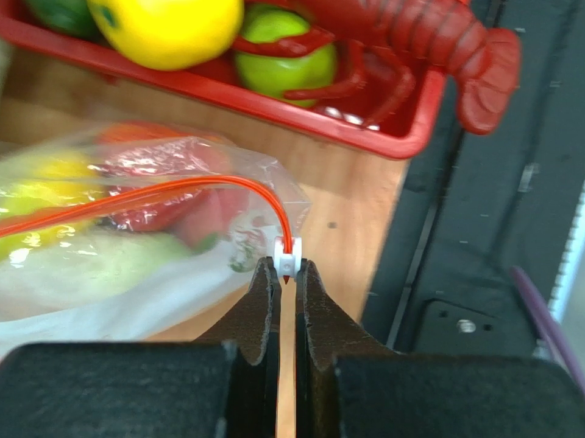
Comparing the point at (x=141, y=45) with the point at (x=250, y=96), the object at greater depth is the point at (x=250, y=96).
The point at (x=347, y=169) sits 0.334 m from the camera.
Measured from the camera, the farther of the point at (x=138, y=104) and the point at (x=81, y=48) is the point at (x=138, y=104).
